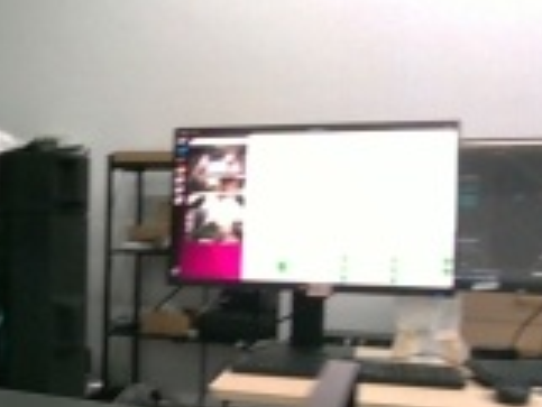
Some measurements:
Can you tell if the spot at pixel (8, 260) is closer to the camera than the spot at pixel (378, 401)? no
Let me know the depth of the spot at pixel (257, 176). about 5.4ft
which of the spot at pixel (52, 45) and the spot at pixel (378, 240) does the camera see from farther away the spot at pixel (52, 45)
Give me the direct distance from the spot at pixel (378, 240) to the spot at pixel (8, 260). about 4.9ft
